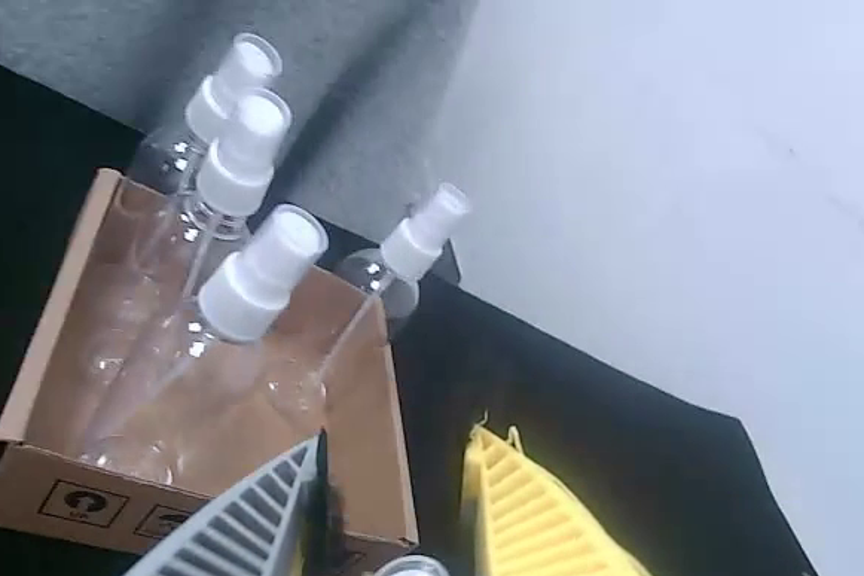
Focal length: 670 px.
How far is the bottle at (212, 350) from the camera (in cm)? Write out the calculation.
Actual size ≈ 3.8 cm
Edges: (171, 315), (253, 386)
Size in the image = √((253 - 171)² + (386 - 315)²) = 108 px
Depth = focal length × actual size / size in the image = 670 × 3.8 / 108 = 23.6 cm
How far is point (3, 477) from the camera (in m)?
0.21
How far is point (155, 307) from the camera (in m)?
0.33
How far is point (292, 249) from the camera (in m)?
0.20
